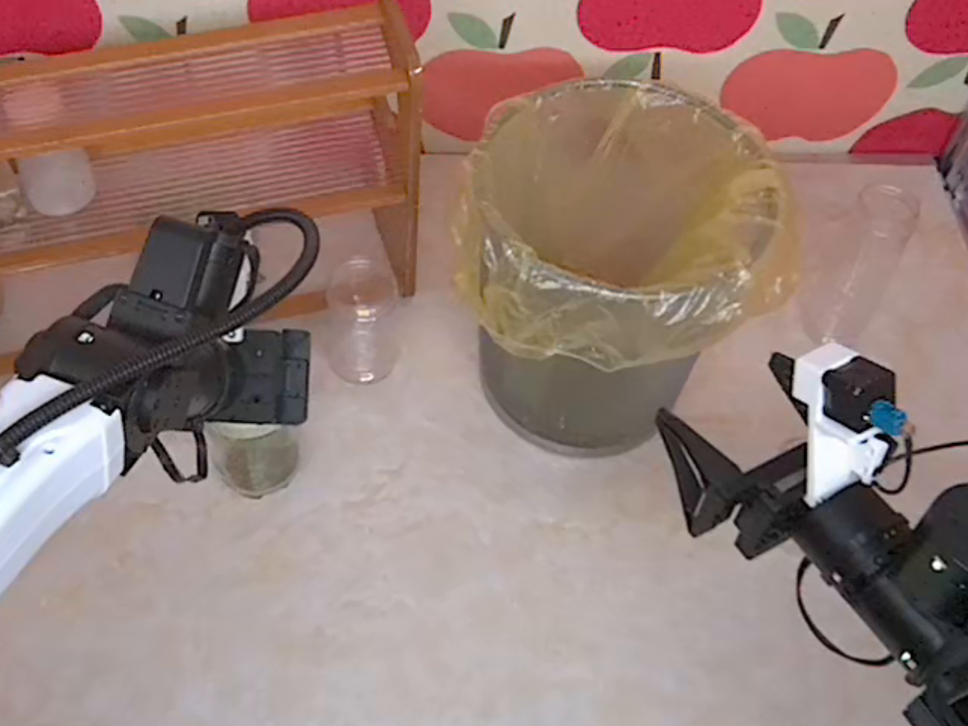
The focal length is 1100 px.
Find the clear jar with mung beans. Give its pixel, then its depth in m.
(362, 291), 0.993 m
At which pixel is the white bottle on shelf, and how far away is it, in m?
(57, 181), 0.971 m
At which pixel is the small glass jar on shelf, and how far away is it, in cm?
(6, 219), 96.4 cm
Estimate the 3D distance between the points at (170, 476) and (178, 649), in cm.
26.4
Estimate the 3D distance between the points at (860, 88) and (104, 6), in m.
0.81
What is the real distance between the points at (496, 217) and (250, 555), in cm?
36.4
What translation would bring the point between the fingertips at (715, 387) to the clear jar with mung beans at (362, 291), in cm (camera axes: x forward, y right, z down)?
25.8, -23.9, -5.8
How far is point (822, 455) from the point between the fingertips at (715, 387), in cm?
11.1
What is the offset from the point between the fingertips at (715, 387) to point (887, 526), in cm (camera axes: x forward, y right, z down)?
-9.8, 6.9, 6.9
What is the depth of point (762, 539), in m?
0.67
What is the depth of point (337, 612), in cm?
90.6
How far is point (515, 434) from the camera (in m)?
1.01
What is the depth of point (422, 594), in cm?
92.1
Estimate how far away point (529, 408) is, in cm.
98.8
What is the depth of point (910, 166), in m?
1.24
